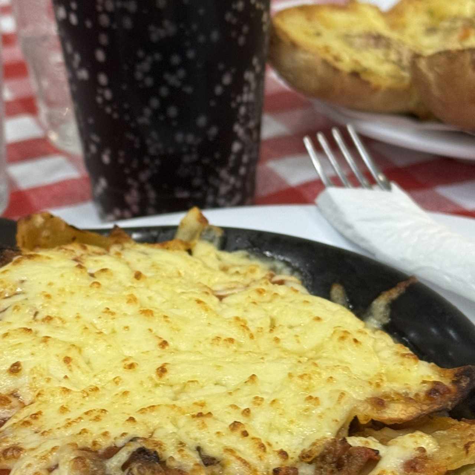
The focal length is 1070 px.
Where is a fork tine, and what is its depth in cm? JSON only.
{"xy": [369, 160], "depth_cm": 42.4}
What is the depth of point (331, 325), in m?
0.323
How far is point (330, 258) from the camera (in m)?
0.359
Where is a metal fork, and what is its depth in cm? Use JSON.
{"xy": [348, 157], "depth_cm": 42.8}
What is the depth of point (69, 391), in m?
0.298
